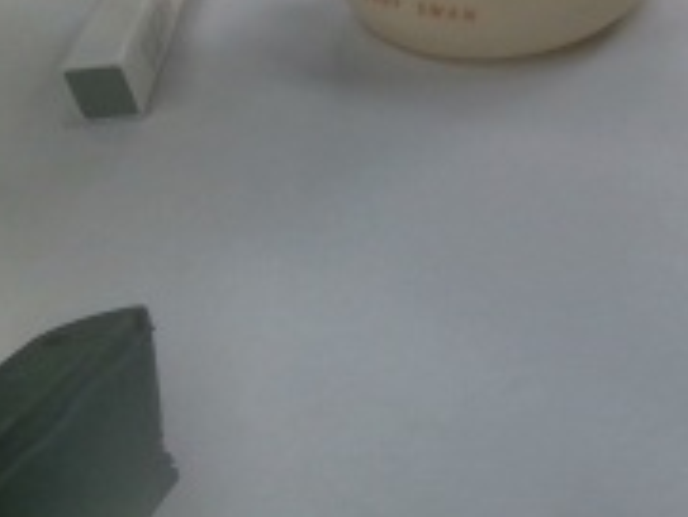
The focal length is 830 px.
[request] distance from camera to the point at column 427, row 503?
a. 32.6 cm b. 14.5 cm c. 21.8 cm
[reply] b. 14.5 cm
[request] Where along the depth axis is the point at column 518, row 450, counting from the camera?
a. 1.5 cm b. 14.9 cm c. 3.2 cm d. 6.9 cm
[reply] b. 14.9 cm
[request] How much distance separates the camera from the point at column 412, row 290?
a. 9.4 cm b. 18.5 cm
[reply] b. 18.5 cm
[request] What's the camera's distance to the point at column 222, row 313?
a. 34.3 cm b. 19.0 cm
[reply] b. 19.0 cm
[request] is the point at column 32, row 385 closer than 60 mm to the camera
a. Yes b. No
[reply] b. No
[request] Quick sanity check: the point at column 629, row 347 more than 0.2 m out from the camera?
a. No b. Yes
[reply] a. No
